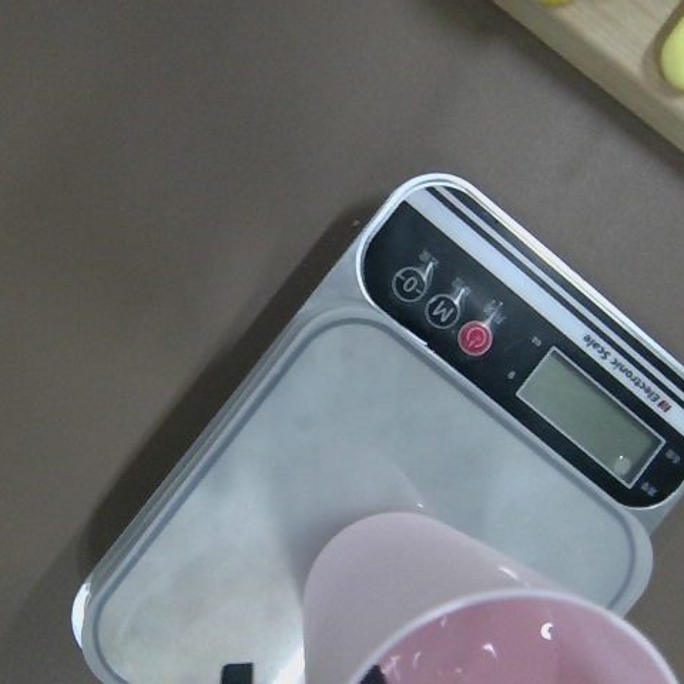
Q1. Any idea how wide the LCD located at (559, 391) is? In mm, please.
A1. 20 mm

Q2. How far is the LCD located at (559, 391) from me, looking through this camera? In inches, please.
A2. 9.0 in

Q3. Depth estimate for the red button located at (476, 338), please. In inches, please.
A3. 8.8 in

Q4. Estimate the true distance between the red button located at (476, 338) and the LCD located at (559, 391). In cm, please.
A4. 3.5 cm

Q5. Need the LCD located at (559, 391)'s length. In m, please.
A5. 0.053 m

